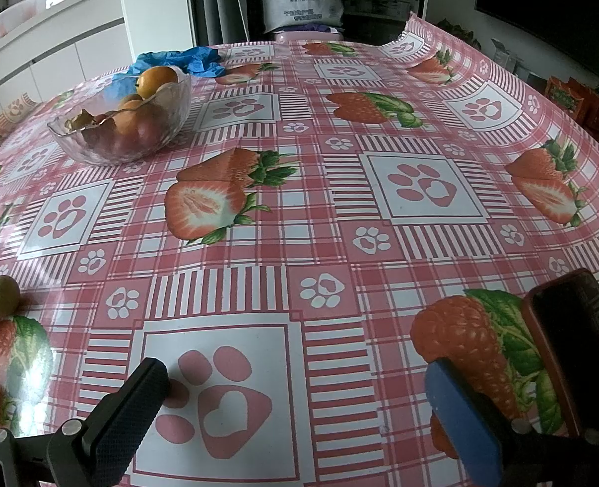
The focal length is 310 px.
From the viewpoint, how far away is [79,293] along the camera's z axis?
0.133 metres

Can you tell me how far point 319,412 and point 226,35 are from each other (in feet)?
4.151

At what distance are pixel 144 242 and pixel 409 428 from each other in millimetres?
160

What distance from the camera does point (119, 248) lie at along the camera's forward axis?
154 millimetres

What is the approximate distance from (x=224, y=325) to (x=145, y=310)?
0.133 feet

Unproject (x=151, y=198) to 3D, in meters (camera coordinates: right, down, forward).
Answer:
(-0.096, -0.031, 0.182)

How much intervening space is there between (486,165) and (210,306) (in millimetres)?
231

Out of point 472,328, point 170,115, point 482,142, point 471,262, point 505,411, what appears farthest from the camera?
point 482,142

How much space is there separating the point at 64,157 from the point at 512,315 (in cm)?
39.0

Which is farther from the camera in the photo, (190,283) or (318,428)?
(190,283)

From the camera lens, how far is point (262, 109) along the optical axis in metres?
0.262

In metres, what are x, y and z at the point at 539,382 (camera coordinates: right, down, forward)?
(0.116, 0.062, 0.101)

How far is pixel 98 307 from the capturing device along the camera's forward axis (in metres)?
0.128

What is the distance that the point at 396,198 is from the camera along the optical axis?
0.588ft

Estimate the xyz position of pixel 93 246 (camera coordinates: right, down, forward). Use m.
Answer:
(-0.125, -0.001, 0.156)

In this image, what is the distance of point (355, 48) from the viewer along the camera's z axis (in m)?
0.441

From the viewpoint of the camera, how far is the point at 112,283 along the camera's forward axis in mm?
138

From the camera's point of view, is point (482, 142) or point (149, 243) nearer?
point (149, 243)

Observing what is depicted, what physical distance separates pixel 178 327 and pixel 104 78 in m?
0.566

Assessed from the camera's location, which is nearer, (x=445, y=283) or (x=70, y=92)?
(x=445, y=283)

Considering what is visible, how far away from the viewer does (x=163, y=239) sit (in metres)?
0.158

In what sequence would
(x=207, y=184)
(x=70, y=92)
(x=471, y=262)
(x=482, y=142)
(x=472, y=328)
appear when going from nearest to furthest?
(x=472, y=328), (x=471, y=262), (x=207, y=184), (x=482, y=142), (x=70, y=92)

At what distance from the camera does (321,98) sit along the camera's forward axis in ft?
0.925
